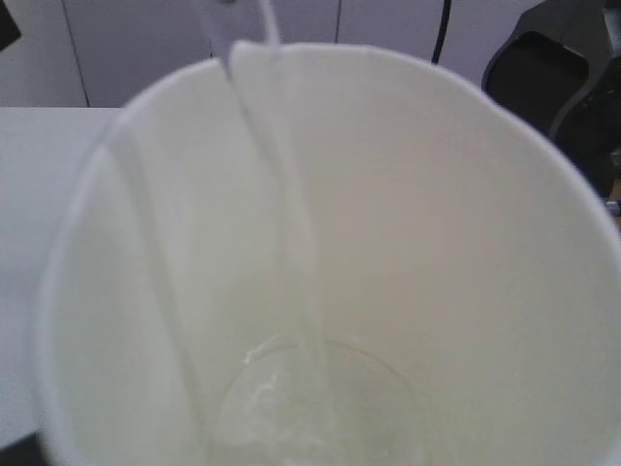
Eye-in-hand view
depth reading for the surface at (86, 68) = 1.54 m
depth reading for the surface at (20, 249) = 0.43 m
depth margin the surface at (38, 66) over the surface at (15, 302) = 0.89 m
distance camera to the surface at (138, 25) = 1.52 m
the surface at (55, 92) observed depth = 1.36 m
